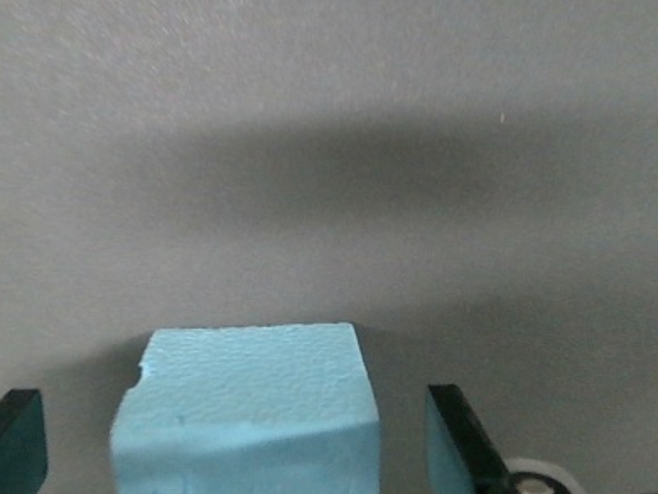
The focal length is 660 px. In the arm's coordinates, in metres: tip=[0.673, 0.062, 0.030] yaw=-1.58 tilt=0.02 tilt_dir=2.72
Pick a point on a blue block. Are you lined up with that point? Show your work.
Blue block: at (248, 454)
Going straight down, the gripper lands at: (237, 429)
Offset right in the picture ≈ 0.005 m
Offset up in the picture ≈ 0.009 m, after correcting for the viewing angle (in raw pixels, the point is below the landing spot)
Picture right, in the arm's axes = (cos(yaw), sin(yaw)) = (cos(-1.58), sin(-1.58)) = (-0.009, -1.000)
Picture up, in the arm's axes = (-sin(yaw), cos(yaw)) = (1.000, -0.009)
Move = offset right * picture right + offset up * picture up = 0.005 * (-0.009, -1.000) + 0.009 * (1.000, -0.009) = (0.009, -0.005) m
New position = tip + move = (0.673, 0.062) + (0.009, -0.005) = (0.682, 0.057) m
Distance to move = sqrt(0.009^2 + (-0.005)^2) = 0.010 m
Lined up (within 0.02 m)? 0.010 < 0.02, so yes
